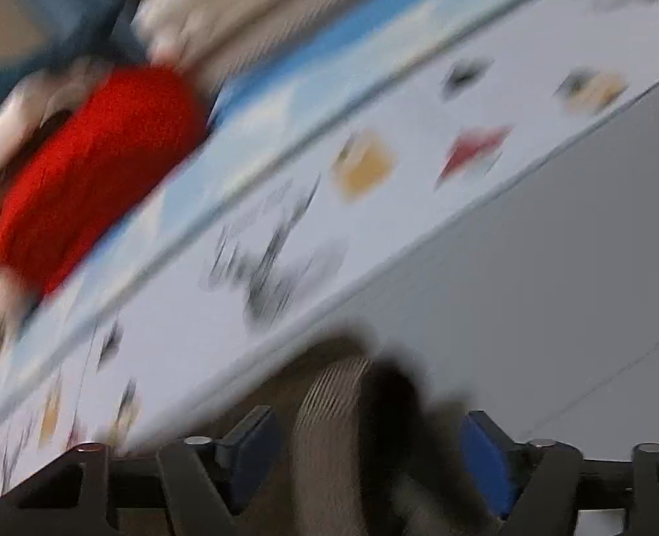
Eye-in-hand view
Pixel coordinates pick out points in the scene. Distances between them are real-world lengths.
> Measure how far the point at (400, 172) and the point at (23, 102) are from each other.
91.2 cm.
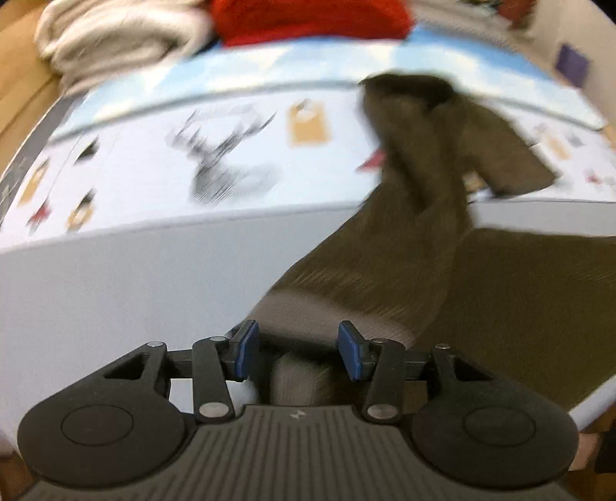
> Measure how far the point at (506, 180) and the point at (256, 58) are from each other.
62.9 cm.
